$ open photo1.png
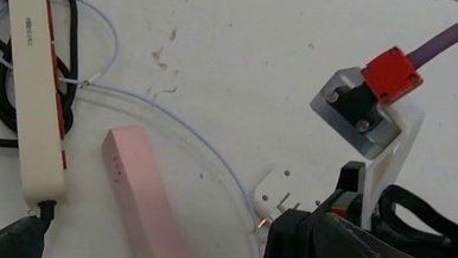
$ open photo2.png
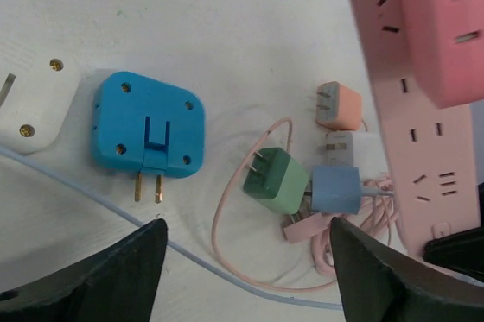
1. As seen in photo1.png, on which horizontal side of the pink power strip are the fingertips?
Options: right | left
right
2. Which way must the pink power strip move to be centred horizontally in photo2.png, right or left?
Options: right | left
left
